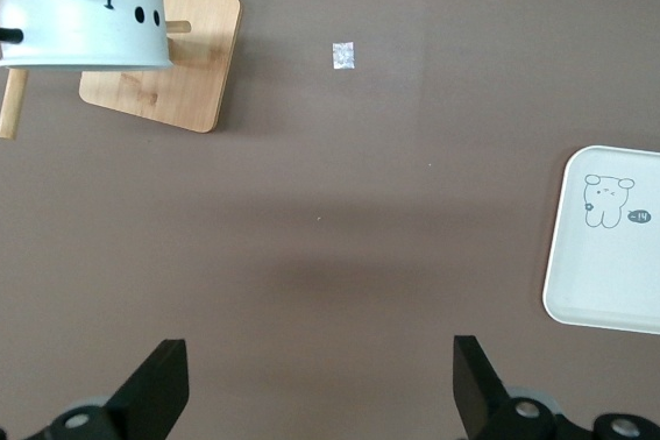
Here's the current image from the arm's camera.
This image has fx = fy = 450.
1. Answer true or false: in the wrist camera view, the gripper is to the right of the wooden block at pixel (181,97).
True.
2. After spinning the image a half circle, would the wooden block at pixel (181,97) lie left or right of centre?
Right.
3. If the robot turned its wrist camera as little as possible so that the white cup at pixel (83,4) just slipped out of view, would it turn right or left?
Right.
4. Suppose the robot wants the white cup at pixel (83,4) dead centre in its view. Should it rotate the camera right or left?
Left.
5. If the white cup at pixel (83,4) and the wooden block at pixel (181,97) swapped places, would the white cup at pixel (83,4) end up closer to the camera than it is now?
No.
